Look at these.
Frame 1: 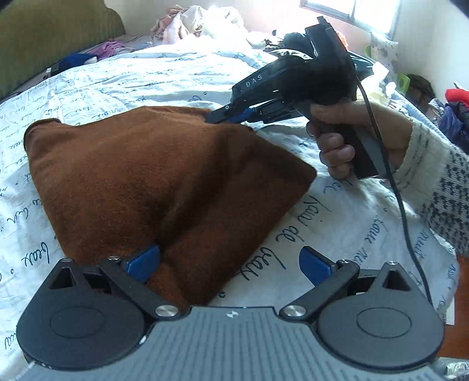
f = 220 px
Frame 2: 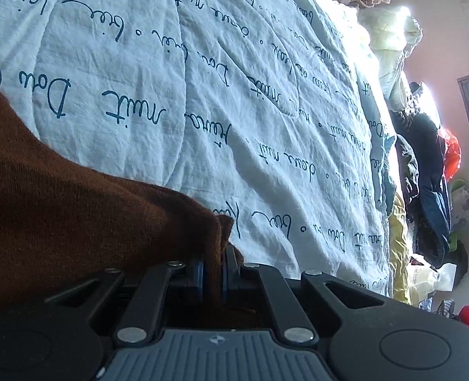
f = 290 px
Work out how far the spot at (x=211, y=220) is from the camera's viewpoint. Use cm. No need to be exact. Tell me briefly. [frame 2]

Approximately 14 centimetres.

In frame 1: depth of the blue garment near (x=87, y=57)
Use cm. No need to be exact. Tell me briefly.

Roughly 72 centimetres.

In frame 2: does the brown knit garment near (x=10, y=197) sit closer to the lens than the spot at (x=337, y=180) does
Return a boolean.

true

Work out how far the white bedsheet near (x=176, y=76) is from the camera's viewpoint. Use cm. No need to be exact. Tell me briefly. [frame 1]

Estimated at 42 centimetres.

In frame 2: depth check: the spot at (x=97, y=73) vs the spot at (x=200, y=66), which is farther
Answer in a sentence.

I think the spot at (x=200, y=66).

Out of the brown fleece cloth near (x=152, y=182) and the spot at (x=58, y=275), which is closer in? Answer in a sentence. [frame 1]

The spot at (x=58, y=275) is closer to the camera.

